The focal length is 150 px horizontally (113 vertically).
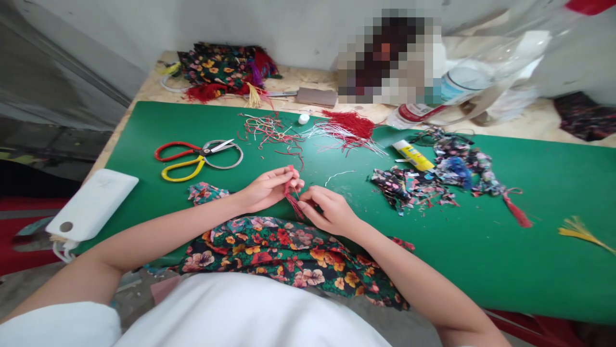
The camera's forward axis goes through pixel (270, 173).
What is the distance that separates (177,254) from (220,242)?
3.44 inches

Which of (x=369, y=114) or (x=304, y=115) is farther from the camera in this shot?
(x=369, y=114)

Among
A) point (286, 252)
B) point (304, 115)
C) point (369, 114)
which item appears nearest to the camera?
point (286, 252)

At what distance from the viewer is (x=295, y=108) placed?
0.36 meters

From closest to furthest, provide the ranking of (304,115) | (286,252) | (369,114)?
(286,252), (304,115), (369,114)

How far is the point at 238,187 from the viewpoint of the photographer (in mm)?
298

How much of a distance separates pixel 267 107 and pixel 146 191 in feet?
1.13

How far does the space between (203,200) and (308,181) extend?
0.20 m

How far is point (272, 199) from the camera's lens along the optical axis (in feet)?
0.90

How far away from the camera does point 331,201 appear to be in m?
0.22

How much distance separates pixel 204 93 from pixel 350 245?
20.02 inches

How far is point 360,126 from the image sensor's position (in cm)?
33.1

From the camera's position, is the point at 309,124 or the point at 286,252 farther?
the point at 309,124

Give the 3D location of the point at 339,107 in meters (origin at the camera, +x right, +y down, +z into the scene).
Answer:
(0.162, -0.205, 0.361)

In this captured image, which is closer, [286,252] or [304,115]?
[286,252]

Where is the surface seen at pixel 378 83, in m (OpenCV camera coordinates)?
(0.251, -0.278, 0.361)

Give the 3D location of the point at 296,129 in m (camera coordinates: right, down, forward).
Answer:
(0.055, -0.128, 0.338)

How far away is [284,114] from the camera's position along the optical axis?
34.6cm

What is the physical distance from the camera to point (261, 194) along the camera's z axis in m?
0.24

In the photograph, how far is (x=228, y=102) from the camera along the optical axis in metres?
0.36

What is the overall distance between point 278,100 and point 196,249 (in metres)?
0.44

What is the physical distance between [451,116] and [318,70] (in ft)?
1.16

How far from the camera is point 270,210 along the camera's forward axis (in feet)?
0.93
